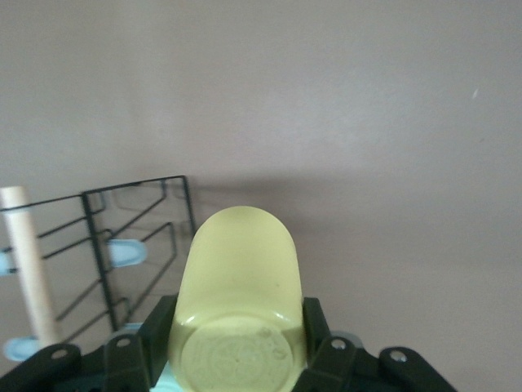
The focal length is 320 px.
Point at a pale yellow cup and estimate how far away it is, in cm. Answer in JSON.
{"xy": [236, 339], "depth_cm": 11.8}
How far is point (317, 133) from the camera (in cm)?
35.7
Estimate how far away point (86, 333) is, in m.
0.414
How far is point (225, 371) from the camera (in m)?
0.122
